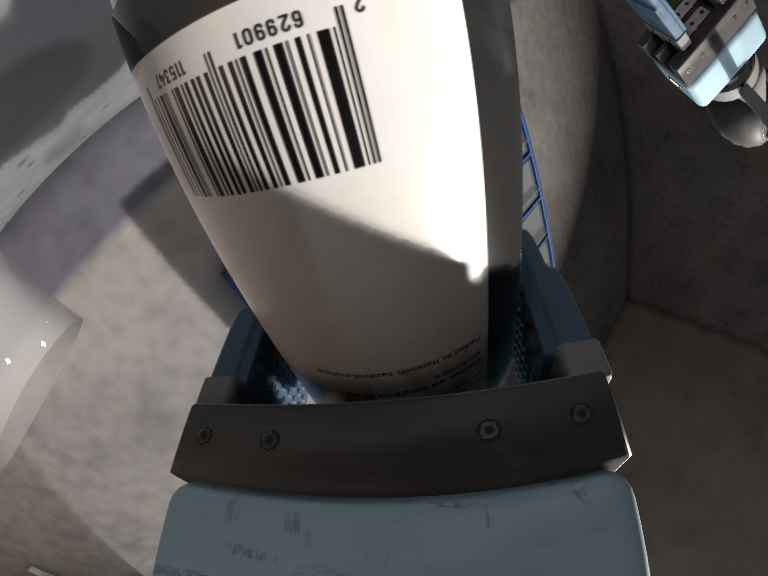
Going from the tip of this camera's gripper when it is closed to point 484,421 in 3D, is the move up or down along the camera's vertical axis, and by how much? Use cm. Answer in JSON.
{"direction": "down", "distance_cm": 2.5}

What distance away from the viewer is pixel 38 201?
0.755 feet

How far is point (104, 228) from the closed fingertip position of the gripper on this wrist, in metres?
0.346

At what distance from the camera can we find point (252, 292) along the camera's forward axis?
2.60 inches

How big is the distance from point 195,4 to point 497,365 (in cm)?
9.9

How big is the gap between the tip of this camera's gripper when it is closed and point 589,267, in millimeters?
1230

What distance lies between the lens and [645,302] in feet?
5.153

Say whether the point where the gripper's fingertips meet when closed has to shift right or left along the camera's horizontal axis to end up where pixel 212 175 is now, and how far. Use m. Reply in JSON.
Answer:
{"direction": "left", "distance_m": 0.031}

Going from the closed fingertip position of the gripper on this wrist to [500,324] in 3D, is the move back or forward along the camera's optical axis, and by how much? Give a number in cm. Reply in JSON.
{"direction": "back", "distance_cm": 5.2}

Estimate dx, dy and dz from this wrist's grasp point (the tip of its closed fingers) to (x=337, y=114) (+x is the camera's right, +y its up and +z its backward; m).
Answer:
(-0.011, 0.020, 0.093)

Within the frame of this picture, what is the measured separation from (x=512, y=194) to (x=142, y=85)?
67mm

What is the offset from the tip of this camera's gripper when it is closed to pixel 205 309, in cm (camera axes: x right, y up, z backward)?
(-22.1, -2.7, -25.6)

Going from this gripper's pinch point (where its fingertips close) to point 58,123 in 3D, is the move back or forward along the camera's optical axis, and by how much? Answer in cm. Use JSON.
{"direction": "forward", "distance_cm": 2.1}

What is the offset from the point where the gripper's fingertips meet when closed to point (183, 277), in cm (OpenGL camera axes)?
(-23.6, 1.1, -22.9)

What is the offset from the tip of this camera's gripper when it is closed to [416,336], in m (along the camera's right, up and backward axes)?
(0.000, -0.010, 0.065)

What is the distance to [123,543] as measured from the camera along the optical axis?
1.183ft

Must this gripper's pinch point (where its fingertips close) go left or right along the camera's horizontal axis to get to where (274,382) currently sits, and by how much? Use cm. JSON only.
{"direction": "left", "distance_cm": 4.0}

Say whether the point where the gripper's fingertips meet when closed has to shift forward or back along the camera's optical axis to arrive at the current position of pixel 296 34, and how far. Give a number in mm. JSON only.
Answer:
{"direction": "back", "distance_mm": 100}

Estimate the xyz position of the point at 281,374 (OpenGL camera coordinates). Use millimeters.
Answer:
(-33, -28, -108)

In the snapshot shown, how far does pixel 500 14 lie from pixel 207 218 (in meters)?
0.059
